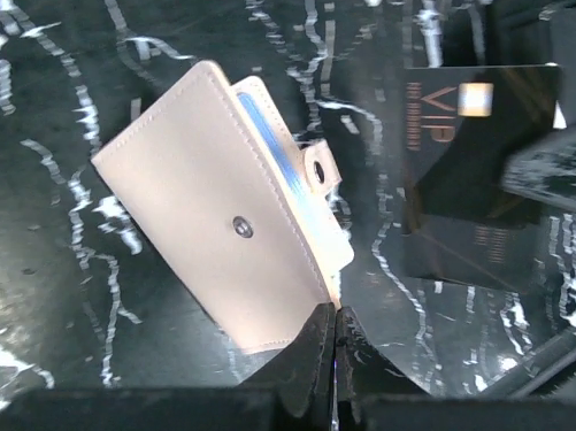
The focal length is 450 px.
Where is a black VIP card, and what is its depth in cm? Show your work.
Pixel: (469, 116)
Edges: (479, 285), (482, 67)
Apparent size = √((482 − 479)² + (285 − 67)²) = 218 px
Real size ≈ 8.6 cm
Distance = focal length × real size ÷ apparent size = 450 × 8.6 ÷ 218 = 17.8 cm
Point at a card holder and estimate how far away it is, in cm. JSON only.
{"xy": [193, 170], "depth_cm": 15.7}
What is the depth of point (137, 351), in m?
0.202
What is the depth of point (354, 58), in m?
0.230
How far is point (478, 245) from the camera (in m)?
0.182
